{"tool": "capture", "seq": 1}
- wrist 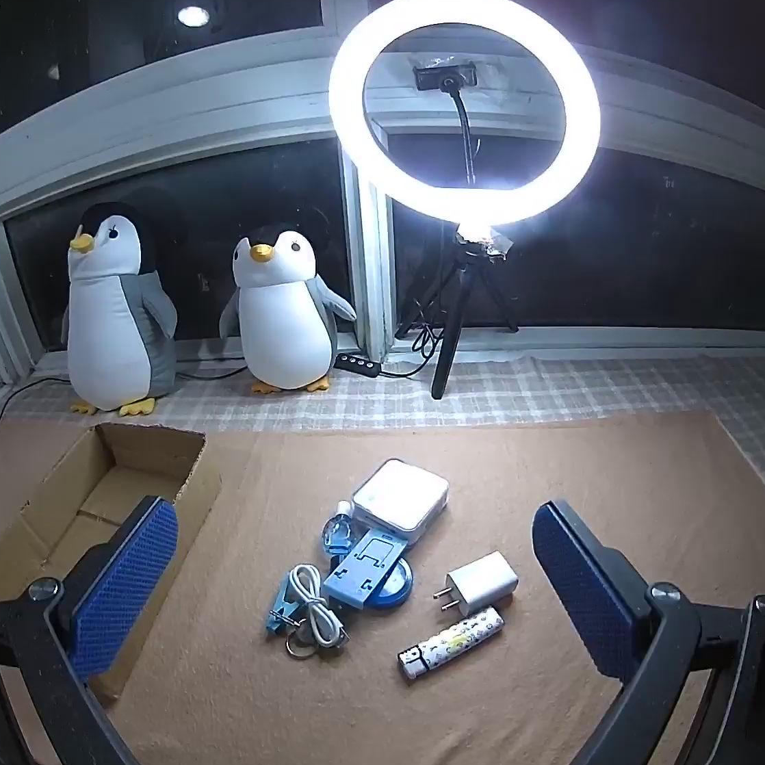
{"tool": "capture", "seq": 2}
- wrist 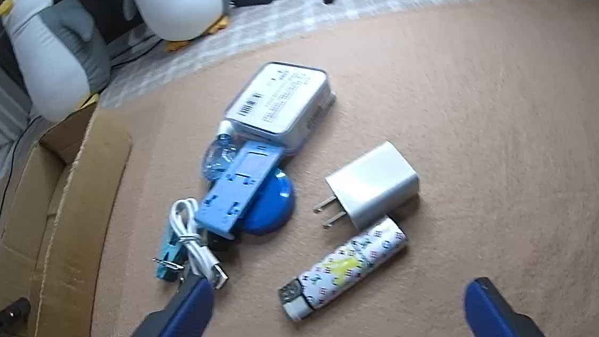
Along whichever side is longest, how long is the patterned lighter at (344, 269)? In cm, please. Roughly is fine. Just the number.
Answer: 8
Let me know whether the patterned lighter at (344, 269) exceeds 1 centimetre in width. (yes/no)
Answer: Yes.
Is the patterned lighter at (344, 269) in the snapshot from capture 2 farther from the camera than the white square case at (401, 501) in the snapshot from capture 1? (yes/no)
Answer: No.
